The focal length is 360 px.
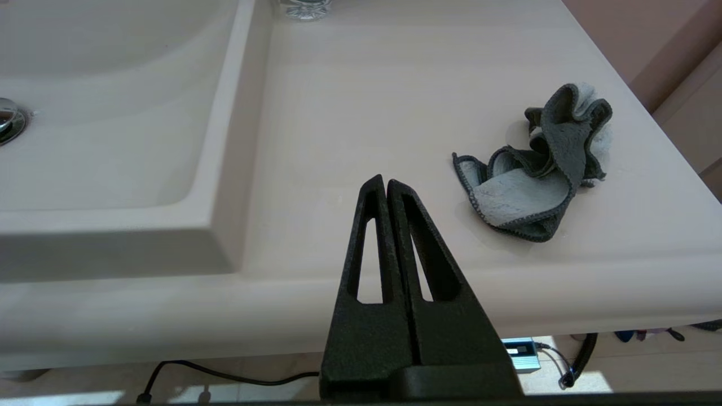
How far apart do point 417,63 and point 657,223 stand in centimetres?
26.4

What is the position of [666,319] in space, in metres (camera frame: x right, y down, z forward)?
(0.230, 0.088, 0.272)

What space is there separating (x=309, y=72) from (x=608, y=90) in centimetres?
31.1

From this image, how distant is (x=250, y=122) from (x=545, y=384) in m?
0.95

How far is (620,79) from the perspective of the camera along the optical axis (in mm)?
385

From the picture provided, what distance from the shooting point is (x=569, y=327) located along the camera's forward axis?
0.869ft

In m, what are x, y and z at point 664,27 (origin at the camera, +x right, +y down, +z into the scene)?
(0.525, -0.306, 0.627)

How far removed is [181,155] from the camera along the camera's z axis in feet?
1.12

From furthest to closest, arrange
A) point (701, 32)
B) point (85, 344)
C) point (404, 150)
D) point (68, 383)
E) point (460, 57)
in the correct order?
point (68, 383) → point (701, 32) → point (460, 57) → point (404, 150) → point (85, 344)

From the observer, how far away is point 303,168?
0.30m

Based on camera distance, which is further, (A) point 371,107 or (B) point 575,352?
(B) point 575,352

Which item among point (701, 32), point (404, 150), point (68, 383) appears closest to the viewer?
point (404, 150)

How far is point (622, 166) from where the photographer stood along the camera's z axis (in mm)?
317

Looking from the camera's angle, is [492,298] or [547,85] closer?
[492,298]

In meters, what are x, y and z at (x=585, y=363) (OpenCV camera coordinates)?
(0.567, 0.407, 0.914)

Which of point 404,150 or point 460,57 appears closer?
point 404,150

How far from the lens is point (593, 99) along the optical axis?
266 mm

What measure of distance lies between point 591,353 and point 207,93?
3.545 ft

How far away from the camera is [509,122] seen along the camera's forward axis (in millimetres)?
346

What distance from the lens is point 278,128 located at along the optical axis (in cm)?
32.9

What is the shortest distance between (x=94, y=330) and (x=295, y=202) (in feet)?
0.49

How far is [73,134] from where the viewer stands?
0.38 m
